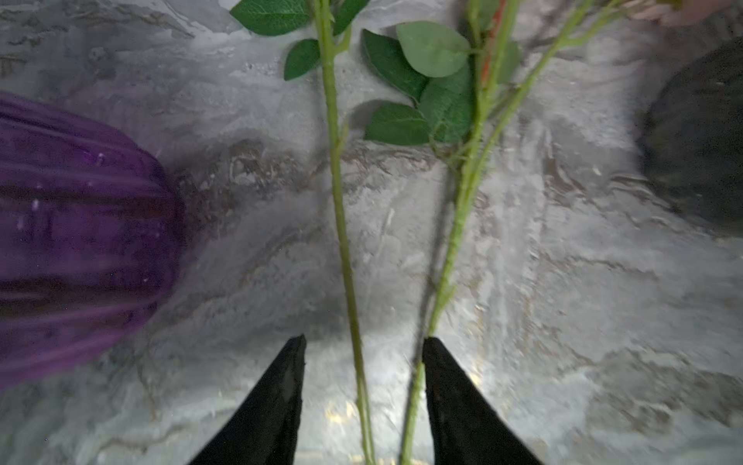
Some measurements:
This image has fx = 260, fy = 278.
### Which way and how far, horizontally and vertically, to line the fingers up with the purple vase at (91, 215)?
Left by 0.10 m, up by 0.05 m.

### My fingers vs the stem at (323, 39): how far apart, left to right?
Left by 0.02 m.

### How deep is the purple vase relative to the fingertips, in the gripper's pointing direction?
0.02 m.

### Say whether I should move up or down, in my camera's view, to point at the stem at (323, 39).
Up.

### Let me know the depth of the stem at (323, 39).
0.15 m.

